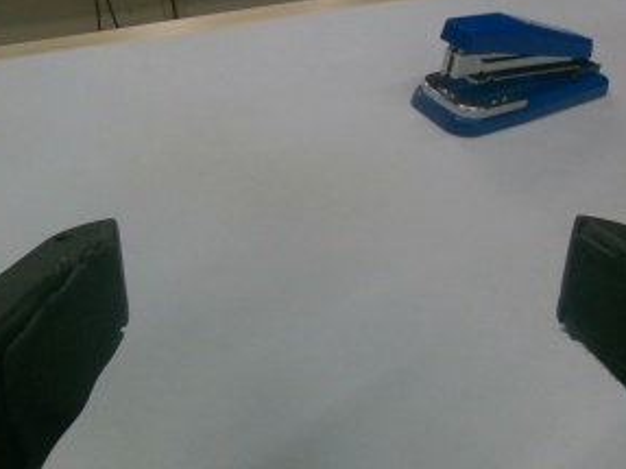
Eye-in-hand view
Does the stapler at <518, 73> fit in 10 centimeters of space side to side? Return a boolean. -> True
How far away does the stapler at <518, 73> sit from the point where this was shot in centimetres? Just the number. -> 29.0
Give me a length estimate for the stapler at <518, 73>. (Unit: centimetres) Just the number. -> 11.5
